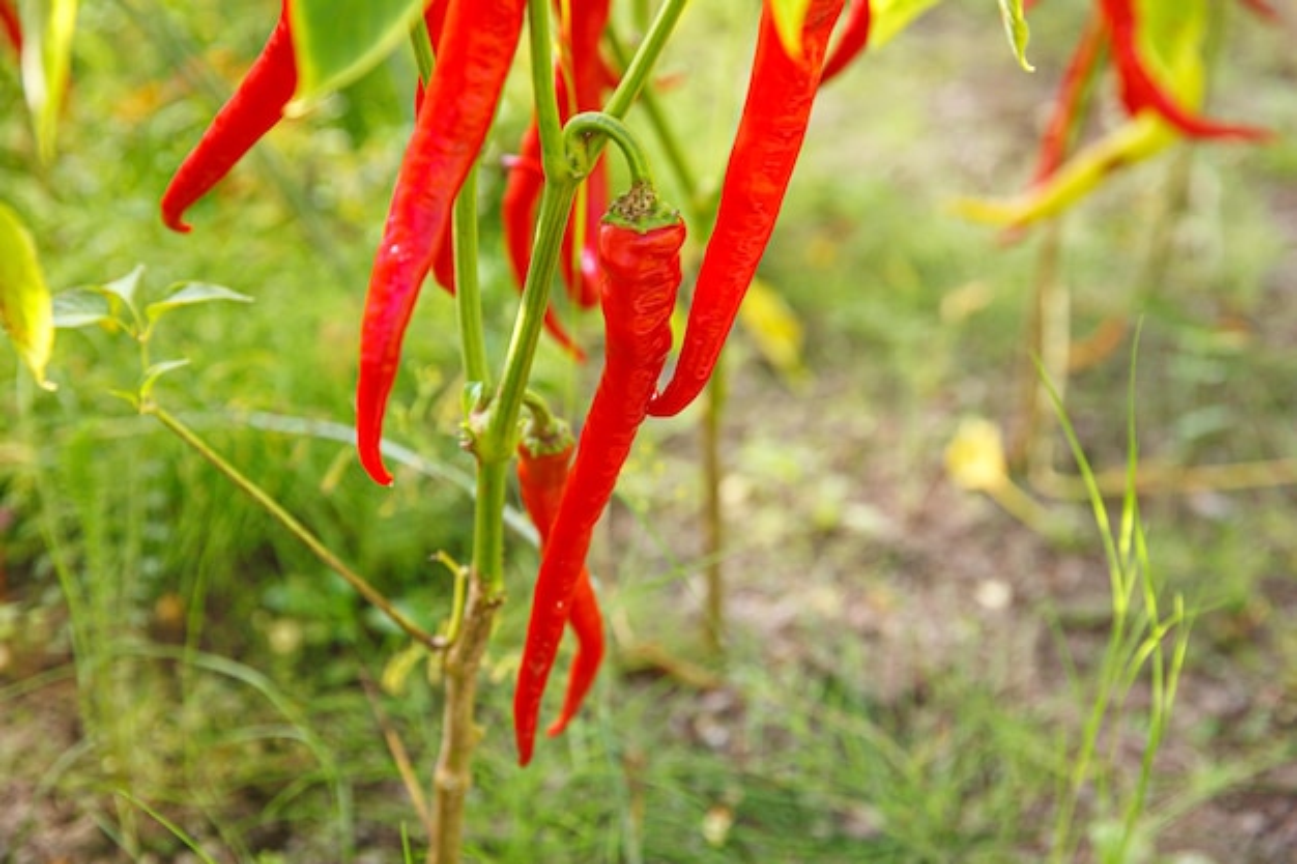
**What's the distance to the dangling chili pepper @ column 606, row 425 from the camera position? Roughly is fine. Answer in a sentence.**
The camera's distance to the dangling chili pepper @ column 606, row 425 comes out to 479 millimetres.

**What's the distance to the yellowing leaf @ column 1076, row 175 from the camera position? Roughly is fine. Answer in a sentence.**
The camera's distance to the yellowing leaf @ column 1076, row 175 comes out to 805 millimetres.

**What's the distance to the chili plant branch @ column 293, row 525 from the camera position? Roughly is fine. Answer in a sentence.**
The camera's distance to the chili plant branch @ column 293, row 525 comes out to 517 millimetres.

